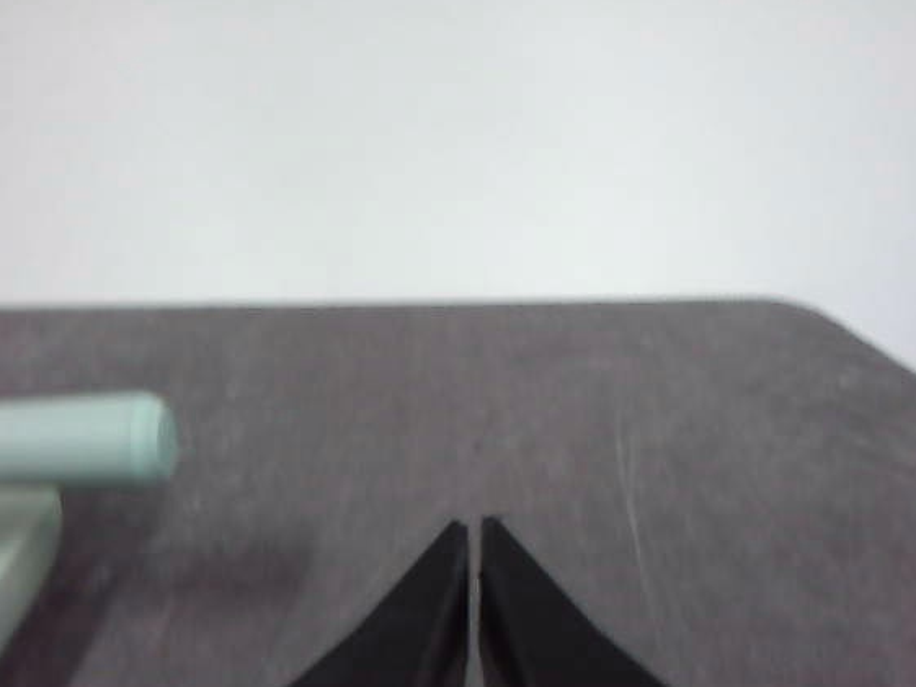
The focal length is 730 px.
- left/right shift for the steamer handle: Left 13.7 cm.
- gripper advance to level with the steamer handle: 11.7 cm.
